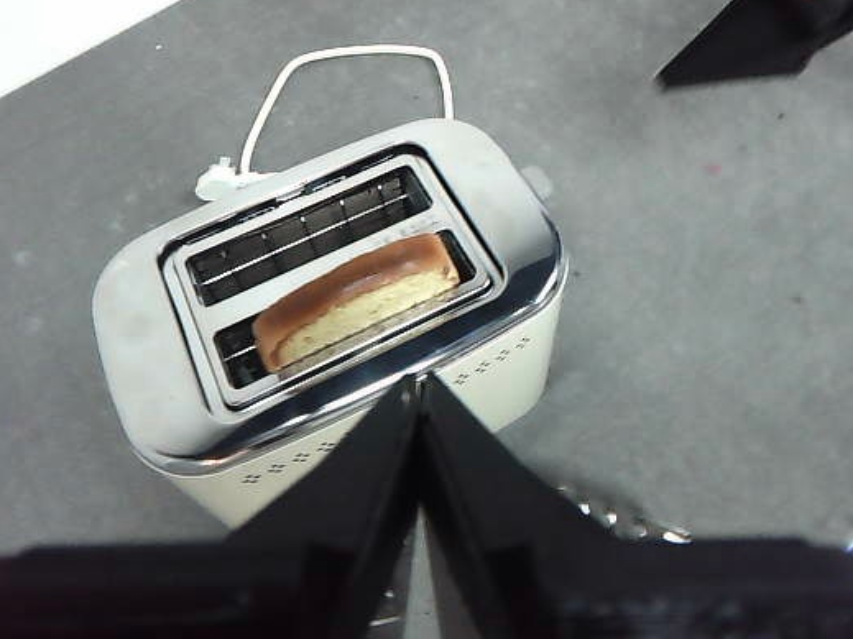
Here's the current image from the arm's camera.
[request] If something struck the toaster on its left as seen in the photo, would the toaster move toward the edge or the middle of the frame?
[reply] The middle
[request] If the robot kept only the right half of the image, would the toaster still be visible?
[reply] No
